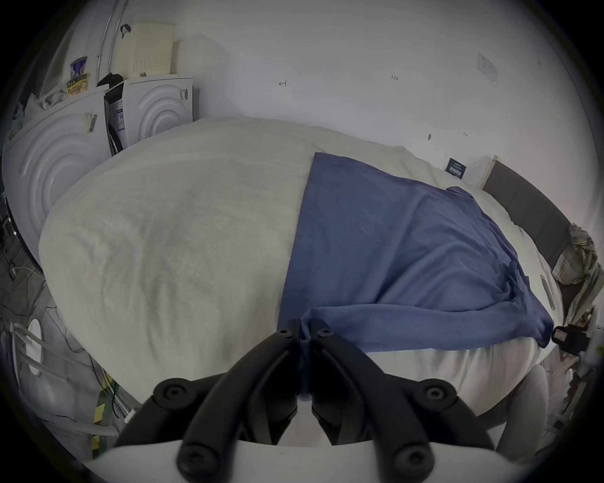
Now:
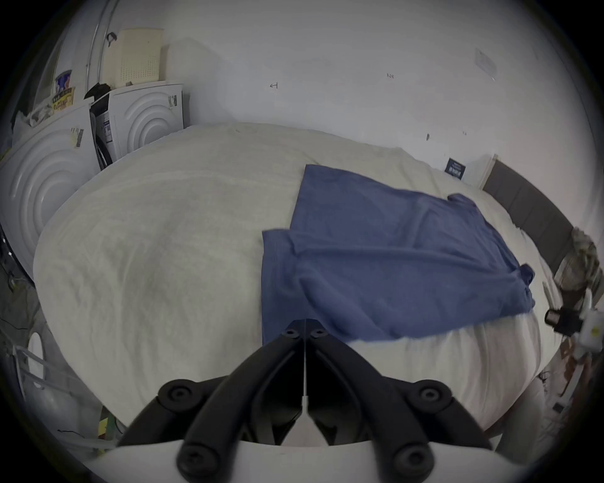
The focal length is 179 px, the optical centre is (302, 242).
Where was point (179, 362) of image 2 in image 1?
[196, 301]
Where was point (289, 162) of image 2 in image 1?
[299, 150]
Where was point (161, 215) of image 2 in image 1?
[183, 185]
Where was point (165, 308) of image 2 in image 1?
[187, 255]
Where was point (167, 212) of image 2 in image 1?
[188, 183]
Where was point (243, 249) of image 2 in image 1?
[263, 211]
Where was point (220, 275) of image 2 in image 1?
[241, 229]
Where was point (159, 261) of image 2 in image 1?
[181, 219]
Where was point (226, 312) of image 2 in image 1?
[247, 257]
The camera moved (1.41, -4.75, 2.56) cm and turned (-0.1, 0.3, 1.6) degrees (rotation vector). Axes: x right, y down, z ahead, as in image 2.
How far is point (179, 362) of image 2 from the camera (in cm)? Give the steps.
Match in image 1: (196, 301)
Lens distortion: too large to triangulate
Depth by eye ≈ 10.4 cm
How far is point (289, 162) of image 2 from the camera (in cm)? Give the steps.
Match in image 1: (299, 150)
Lens distortion: too large to triangulate
Depth by eye ≈ 39.5 cm
